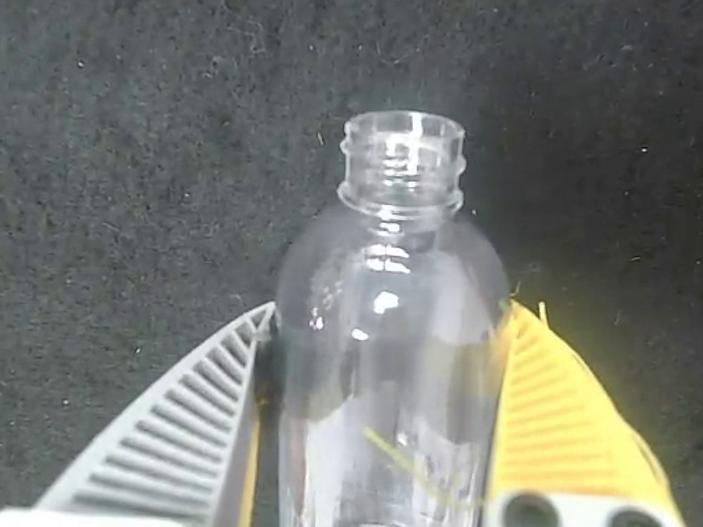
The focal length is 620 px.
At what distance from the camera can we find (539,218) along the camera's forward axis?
0.164 m

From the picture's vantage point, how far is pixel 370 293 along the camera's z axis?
105mm

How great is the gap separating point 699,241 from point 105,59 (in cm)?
16.0

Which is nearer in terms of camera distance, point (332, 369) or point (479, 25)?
point (332, 369)

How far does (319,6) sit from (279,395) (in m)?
0.092

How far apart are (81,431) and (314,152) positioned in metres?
0.118

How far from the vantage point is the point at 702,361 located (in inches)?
6.89

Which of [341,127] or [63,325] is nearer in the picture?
[341,127]

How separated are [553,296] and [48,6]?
15.0 centimetres

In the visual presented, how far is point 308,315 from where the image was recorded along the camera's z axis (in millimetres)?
109

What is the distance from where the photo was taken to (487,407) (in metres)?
0.108

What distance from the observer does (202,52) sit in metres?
0.155

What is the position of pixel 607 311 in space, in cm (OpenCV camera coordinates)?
(7.1, 1.3, 17.2)

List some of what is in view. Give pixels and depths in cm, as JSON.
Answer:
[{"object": "bare bottle", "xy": [394, 229], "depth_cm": 10.5}]

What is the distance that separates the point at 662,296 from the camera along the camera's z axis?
169mm

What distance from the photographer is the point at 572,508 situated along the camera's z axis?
78 mm

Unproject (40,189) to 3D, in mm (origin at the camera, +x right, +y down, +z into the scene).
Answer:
(-85, -20, 173)
